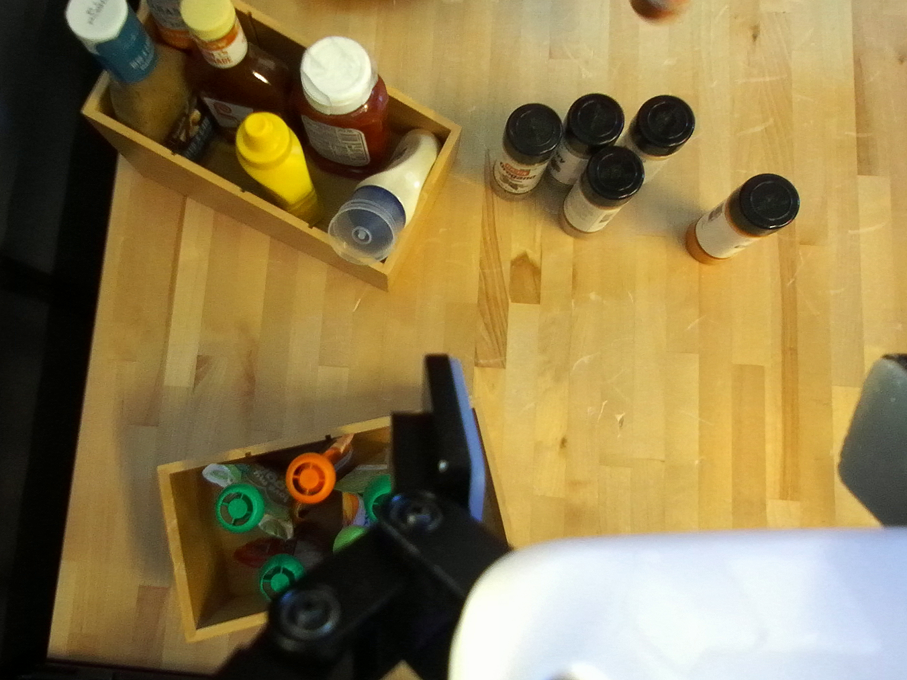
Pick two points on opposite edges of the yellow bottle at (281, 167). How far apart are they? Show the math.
True span ≈ 3.9 cm
Edge pixels: (262, 184), (302, 151)
Span in pixels = √((302 − 262)² + (184 − 151)²) = 52 px
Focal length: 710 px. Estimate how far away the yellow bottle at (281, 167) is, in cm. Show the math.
Depth = focal length × true span / span in pixels = 710 × 3.9 / 52 = 53.2 cm
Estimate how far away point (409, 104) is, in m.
0.599
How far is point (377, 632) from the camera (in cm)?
9.8
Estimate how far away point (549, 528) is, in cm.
60.7
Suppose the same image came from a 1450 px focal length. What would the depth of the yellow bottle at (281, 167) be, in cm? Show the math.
Depth = focal length × true span / span in pixels = 1450 × 3.9 / 52 = 108.8 cm
